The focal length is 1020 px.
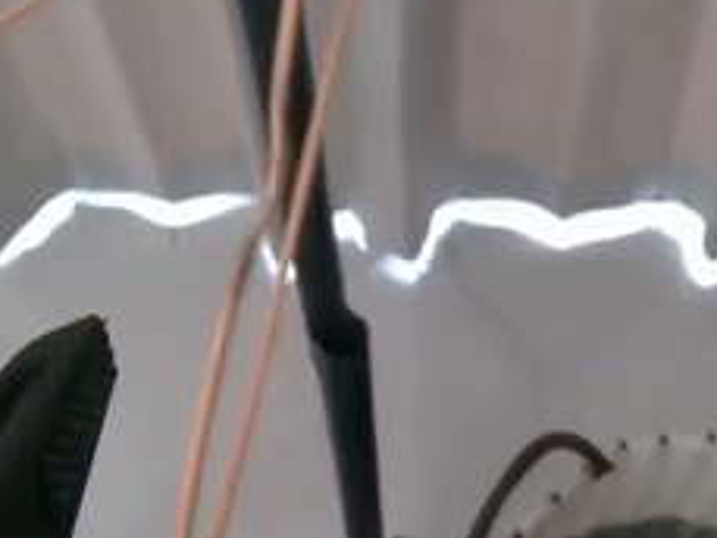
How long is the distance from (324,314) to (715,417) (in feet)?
2.962

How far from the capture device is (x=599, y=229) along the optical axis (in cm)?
139.5

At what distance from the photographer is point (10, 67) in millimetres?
1286

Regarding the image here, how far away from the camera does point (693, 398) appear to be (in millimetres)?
1239

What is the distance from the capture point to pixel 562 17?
1140 millimetres

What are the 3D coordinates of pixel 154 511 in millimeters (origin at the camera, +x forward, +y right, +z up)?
(1207, -243, -291)

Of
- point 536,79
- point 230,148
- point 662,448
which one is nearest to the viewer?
point 662,448

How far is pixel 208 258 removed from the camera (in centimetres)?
142.2

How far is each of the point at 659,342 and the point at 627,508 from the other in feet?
1.694

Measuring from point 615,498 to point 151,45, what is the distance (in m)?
0.766

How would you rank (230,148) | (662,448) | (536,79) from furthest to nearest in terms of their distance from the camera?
(230,148)
(536,79)
(662,448)

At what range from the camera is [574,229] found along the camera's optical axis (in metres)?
1.397

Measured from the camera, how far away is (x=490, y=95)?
1241 mm

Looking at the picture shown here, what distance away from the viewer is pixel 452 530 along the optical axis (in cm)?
116.1

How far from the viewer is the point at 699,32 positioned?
115.1cm

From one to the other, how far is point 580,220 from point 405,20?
443mm

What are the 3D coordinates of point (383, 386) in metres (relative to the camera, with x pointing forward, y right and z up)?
(1.284, 0.032, -0.150)

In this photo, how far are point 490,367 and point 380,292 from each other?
0.606 ft

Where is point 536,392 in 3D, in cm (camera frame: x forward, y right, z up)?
(126.3, 22.5, -15.6)

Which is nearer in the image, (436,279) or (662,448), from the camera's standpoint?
(662,448)

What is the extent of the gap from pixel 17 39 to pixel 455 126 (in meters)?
0.529

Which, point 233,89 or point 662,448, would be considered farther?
point 233,89
